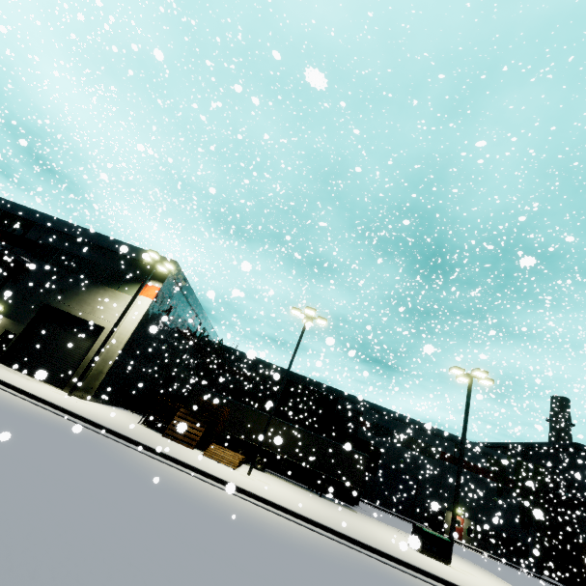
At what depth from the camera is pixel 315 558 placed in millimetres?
8307

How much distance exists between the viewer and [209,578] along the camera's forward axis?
5.00 m

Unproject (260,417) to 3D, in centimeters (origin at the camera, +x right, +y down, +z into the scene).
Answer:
(-274, 1033, 2533)

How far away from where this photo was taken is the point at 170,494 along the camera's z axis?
8.47m

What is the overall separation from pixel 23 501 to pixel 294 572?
220 inches

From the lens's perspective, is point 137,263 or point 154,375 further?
point 154,375

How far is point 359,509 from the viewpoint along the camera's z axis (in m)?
26.3

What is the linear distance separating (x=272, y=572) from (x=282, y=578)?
24 cm

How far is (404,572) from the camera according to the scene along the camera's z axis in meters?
10.9

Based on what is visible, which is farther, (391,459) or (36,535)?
(391,459)

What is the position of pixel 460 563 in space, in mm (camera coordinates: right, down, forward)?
(9365, 15144, 17216)

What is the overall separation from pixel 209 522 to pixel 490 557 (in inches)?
1598

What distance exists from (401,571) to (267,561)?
24.0ft

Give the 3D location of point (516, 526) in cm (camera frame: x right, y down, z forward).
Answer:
(2585, 2721, 3593)

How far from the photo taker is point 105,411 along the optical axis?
57.0 feet

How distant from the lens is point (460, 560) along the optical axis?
1826 centimetres

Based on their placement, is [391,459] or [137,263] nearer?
[137,263]

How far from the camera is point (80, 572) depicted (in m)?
3.83

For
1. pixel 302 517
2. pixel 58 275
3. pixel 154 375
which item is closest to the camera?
pixel 302 517

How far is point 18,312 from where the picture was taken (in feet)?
70.1

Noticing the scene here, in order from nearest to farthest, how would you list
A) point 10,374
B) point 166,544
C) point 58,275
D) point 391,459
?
1. point 166,544
2. point 10,374
3. point 58,275
4. point 391,459

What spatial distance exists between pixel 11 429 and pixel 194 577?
23.2 feet

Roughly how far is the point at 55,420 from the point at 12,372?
360 inches
